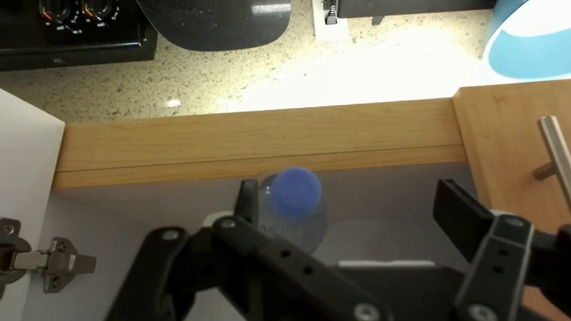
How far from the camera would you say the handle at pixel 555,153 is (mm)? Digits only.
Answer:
248
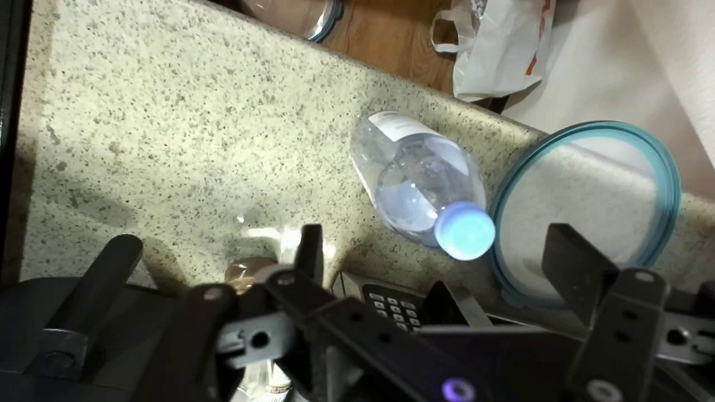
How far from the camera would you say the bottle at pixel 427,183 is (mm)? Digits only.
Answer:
267
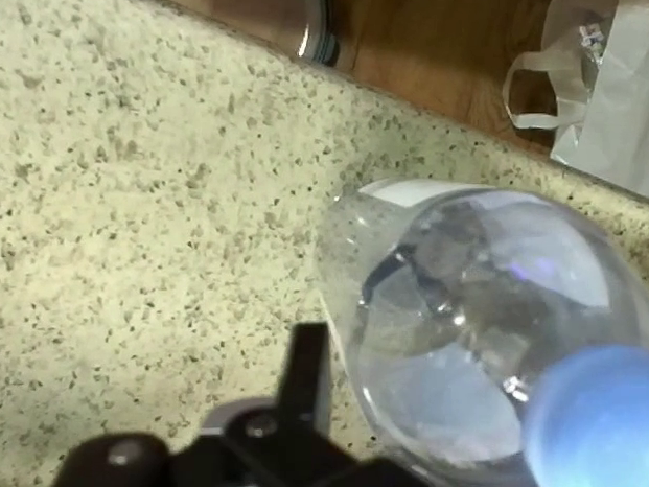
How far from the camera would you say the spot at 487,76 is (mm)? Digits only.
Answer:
1187
